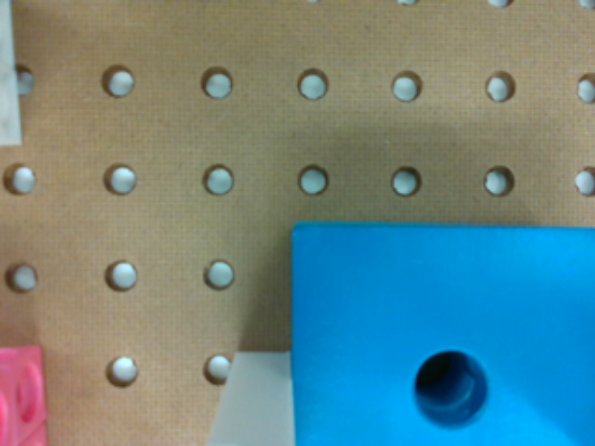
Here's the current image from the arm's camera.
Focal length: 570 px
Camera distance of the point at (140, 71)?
5.7 inches
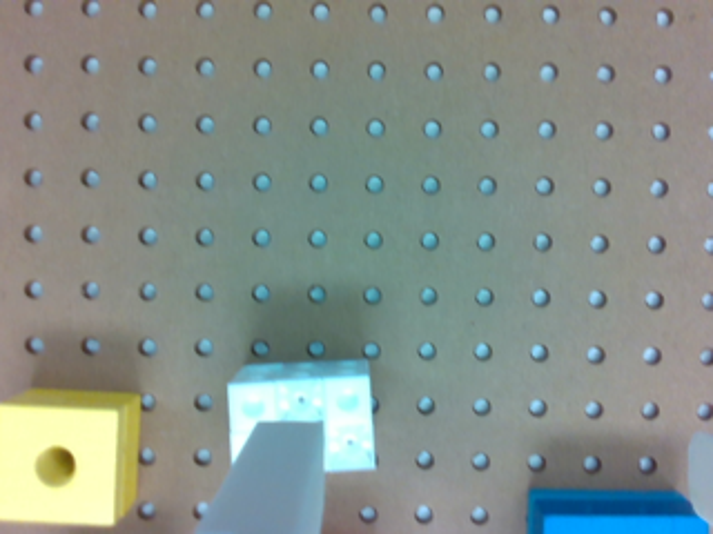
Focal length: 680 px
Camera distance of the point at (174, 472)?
12.0 inches
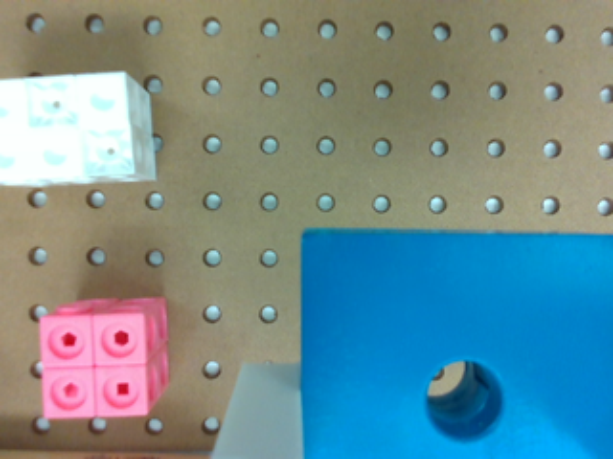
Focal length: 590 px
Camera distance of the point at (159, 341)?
9.5 inches
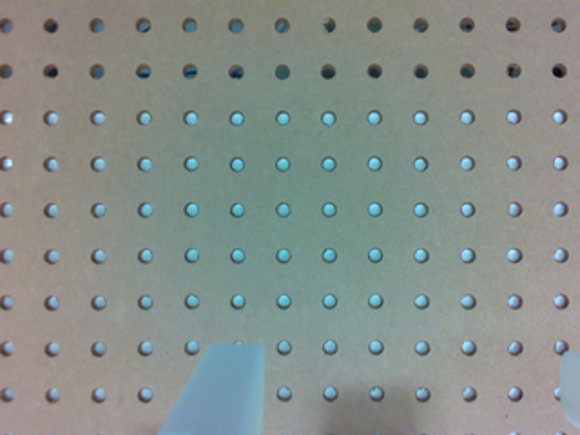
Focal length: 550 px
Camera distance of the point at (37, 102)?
12.0 inches
